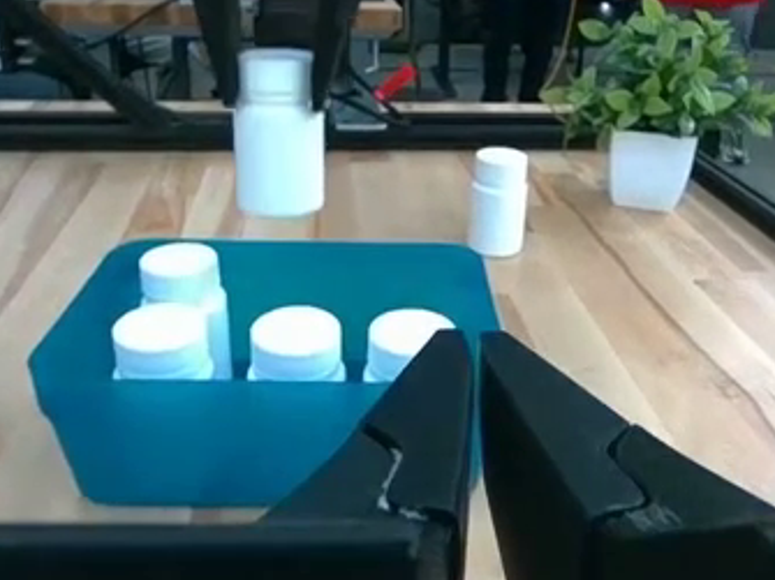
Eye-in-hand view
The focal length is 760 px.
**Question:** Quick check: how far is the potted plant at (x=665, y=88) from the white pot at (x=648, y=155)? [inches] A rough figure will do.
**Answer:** 2

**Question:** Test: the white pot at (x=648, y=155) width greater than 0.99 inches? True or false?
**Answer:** true

